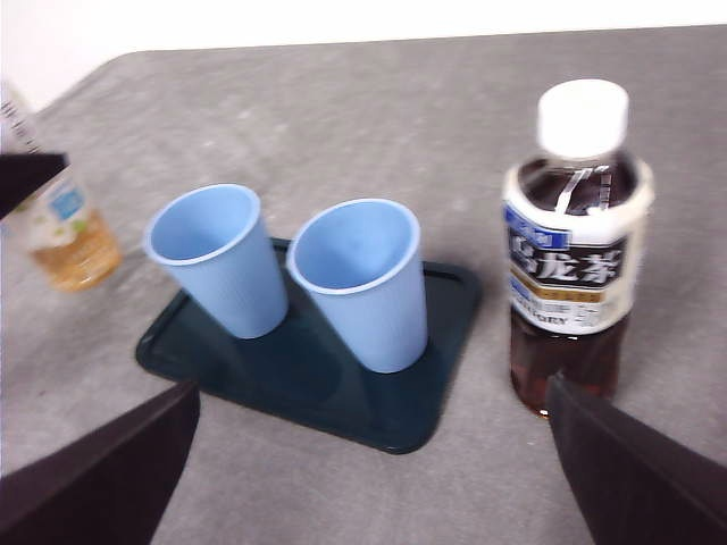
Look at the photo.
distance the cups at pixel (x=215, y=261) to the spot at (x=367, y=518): 19 cm
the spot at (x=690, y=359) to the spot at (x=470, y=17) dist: 52 cm
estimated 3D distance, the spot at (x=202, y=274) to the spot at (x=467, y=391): 20 cm
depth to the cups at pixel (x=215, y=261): 34 cm
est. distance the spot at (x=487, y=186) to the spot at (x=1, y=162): 38 cm
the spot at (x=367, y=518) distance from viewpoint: 31 cm
